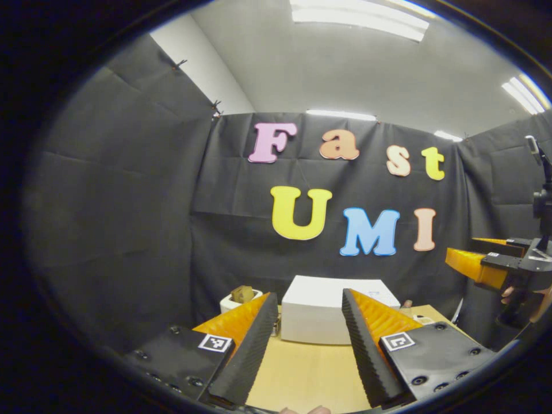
Q: In this picture, how far from the camera is the white microwave located at (315, 319)? Give it in cm. A rough figure will do. Digits only.
A: 53
Q: Which of the spot at (459, 237) and the spot at (333, 301) is the camera farther from?
A: spot at (459, 237)
Q: Where along the depth axis is the spot at (442, 245), counting from the camera? Give it in cm. A rough figure will do. Digits only.
A: 84
